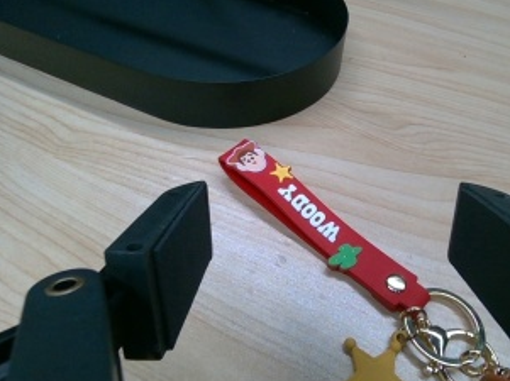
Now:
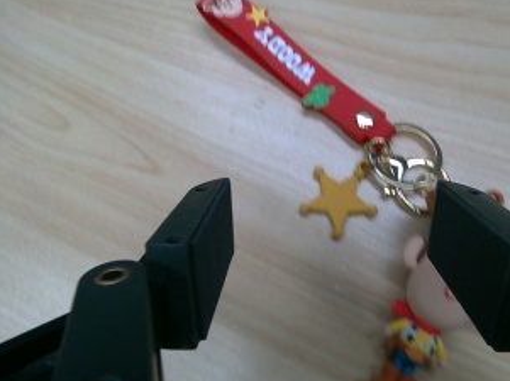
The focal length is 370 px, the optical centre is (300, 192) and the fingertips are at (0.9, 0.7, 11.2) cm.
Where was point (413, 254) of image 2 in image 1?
out of view
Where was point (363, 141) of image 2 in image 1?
[396, 308]
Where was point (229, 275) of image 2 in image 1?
out of view
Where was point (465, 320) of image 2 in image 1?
out of view
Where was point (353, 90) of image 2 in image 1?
[381, 251]
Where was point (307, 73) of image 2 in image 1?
[332, 232]
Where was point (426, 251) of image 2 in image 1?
out of view
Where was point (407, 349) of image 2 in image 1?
out of view
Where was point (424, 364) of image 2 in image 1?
out of view
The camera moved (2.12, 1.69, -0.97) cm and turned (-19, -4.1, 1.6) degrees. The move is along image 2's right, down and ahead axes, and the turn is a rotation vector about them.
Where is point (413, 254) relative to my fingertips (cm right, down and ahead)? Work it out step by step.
Same point in image 1: out of view, so can't triangulate
Depth ≈ 12.7 cm
Right of the camera = (x − centre x) × depth ÷ focal length = (413 − 300) × 12.7 ÷ 370 = 3.9 cm
Down from the camera = (y − centre y) × depth ÷ focal length = (254 − 192) × 12.7 ÷ 370 = 2.1 cm
Offset = (right, down, depth) − fingertips = (3.9, 2.1, 12.7) − (0.9, 0.7, 11.2) = (3.0, 1.4, 1.5) cm
Between the fingers? no
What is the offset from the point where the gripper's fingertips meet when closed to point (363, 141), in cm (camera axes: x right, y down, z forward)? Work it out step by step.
Same point in image 1: (396, 308)
Lens distortion: small
Without the rotation = (396, 308) rotated by (19, 4.1, -1.6) degrees = (421, 180)
Disparity in x = 421 − 363 = 58 px
Pixels from centre = 421 − 300 = 121 px
Depth = (focal length × move right − pixels from centre × move ahead) ÷ disparity = (370 × 2.12 − 121 × (-0.97)) ÷ 58 = (784.4 − (-117.37)) ÷ 58 = 901.77 ÷ 58 = 15.5 cm
Right of the camera = (x − centre x) × depth ÷ focal length = (363 − 300) × 15.5 ÷ 370 = 2.6 cm
Down from the camera = (y − centre y) × depth ÷ focal length = (141 − 192) × 15.5 ÷ 370 = -2.1 cm
Offset = (right, down, depth) − fingertips = (2.6, -2.1, 15.5) − (0.9, 0.7, 11.2) = (1.7, -2.8, 4.3) cm
Between the fingers? no
